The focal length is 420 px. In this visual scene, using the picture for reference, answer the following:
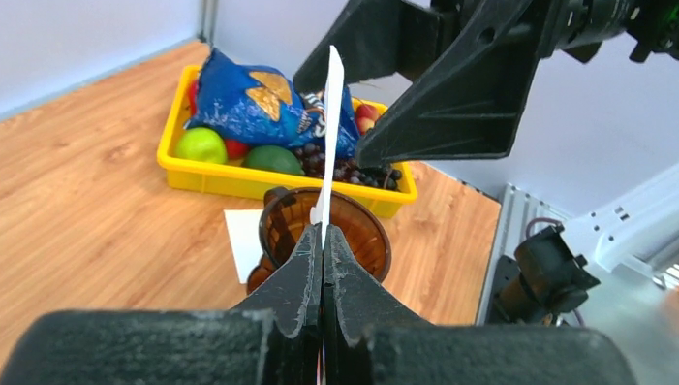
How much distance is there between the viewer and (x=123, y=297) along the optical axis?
1.482 ft

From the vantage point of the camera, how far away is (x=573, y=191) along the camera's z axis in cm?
79.6

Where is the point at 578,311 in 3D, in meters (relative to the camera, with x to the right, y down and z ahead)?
(0.364, 0.181, 0.648)

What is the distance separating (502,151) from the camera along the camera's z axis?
0.713ft

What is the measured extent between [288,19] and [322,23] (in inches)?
3.01

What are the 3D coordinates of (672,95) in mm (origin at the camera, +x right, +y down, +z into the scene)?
(511, -149, 649)

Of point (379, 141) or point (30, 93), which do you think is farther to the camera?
point (30, 93)

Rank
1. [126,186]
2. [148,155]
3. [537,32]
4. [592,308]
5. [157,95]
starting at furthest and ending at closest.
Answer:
1. [157,95]
2. [592,308]
3. [148,155]
4. [126,186]
5. [537,32]

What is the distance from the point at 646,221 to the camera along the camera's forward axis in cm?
45.5

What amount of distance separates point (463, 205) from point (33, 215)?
2.114 ft

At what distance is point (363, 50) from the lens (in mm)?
278

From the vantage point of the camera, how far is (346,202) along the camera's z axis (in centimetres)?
36.0

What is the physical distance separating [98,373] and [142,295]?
485 millimetres

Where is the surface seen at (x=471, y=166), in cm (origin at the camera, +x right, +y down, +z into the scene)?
(26.5, -5.3, 85.1)

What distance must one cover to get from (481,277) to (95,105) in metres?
0.660

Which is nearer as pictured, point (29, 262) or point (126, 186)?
point (29, 262)

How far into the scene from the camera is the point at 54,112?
0.608 m

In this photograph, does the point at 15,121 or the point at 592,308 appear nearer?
the point at 15,121

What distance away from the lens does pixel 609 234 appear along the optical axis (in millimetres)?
476

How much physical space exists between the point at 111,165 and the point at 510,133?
54.4cm

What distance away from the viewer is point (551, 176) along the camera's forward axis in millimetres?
796

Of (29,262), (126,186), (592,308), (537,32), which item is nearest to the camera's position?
(537,32)

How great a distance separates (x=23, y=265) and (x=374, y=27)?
0.444 meters
